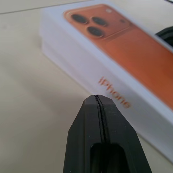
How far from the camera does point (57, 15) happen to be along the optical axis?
123 millimetres

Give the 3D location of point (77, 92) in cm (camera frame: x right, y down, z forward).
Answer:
(-0.8, 0.6, 13.3)

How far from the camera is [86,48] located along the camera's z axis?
111 mm

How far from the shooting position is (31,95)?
11.7 centimetres

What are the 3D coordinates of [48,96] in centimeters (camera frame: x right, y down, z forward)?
(-3.3, 0.9, 12.1)

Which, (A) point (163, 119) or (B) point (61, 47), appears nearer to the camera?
(A) point (163, 119)

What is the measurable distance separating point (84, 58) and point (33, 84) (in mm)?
51

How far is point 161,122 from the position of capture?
0.323 ft

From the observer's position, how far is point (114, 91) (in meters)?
0.11

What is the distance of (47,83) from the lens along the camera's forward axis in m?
0.13

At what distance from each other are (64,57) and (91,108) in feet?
0.25

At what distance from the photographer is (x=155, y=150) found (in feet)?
0.38

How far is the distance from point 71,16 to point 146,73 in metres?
0.08

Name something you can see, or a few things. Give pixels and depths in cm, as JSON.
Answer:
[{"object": "printed side wall", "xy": [112, 95], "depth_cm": 11.5}]

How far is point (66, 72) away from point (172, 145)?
0.11 metres

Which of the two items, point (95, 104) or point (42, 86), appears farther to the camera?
point (42, 86)

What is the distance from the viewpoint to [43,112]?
0.11 metres

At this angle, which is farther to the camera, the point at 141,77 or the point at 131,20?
the point at 131,20
